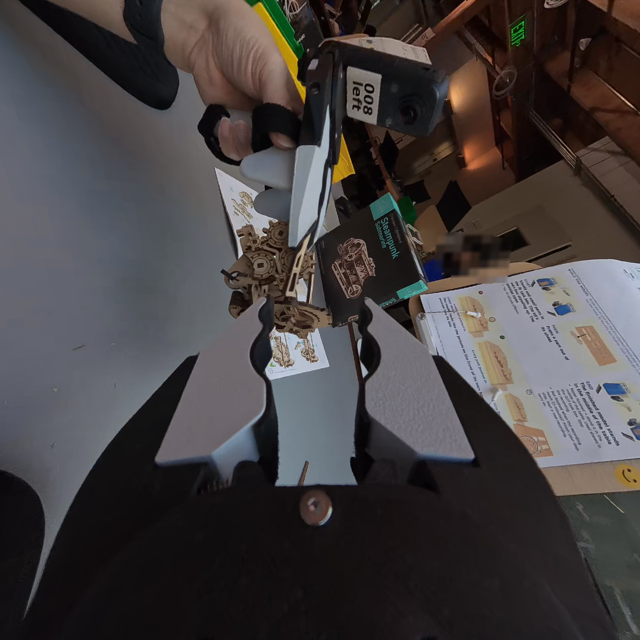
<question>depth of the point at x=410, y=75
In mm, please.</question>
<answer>~199 millimetres</answer>
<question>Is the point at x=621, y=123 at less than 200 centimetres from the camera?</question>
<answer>no</answer>
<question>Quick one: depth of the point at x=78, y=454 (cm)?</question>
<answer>~16.3 centimetres</answer>
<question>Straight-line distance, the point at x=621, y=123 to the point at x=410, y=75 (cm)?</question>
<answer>~544.0 centimetres</answer>
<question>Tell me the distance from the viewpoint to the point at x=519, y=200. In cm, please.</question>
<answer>~448.4 centimetres</answer>
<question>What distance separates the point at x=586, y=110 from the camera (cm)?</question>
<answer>~368.4 centimetres</answer>
